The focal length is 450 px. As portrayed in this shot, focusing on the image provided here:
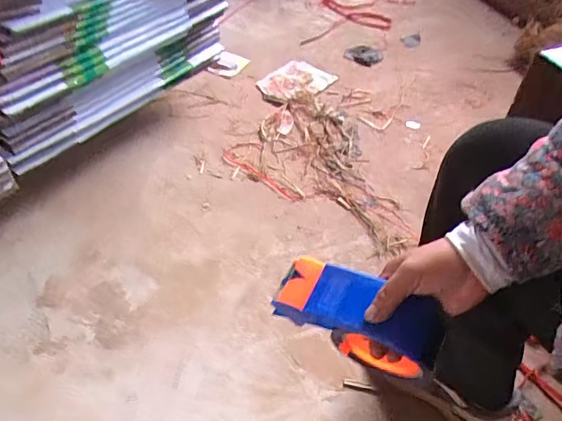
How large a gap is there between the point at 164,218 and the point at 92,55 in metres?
0.364

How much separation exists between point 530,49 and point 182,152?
1460 mm

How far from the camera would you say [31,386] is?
74.9 cm

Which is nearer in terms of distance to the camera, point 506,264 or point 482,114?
point 506,264

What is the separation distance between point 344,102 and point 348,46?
0.517 m

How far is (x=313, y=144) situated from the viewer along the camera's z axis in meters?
1.263

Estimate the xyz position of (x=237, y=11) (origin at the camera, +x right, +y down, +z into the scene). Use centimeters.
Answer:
(-14.3, -65.6, 149.3)

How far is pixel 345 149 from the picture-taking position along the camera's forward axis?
1271mm

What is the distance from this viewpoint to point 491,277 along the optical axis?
1.300 ft

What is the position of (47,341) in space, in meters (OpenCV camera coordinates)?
(-0.414, 0.233, 0.803)

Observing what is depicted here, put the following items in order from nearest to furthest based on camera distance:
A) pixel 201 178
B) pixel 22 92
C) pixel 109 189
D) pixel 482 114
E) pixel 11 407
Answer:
pixel 11 407 → pixel 22 92 → pixel 109 189 → pixel 201 178 → pixel 482 114

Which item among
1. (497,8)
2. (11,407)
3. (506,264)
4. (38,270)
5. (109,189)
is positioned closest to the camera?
(506,264)

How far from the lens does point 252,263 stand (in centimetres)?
96.9

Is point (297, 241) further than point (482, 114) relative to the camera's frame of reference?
No

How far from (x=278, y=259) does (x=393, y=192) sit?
1.253ft

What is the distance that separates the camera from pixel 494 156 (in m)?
0.581

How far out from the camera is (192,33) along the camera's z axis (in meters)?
1.038

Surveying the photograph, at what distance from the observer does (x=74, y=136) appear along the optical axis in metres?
0.962

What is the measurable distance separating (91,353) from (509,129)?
0.744 metres

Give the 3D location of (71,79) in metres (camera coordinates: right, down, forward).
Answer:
(-0.408, -0.256, 0.882)

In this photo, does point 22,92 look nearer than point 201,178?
Yes

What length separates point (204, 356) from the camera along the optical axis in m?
0.809

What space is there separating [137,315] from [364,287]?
55.3cm
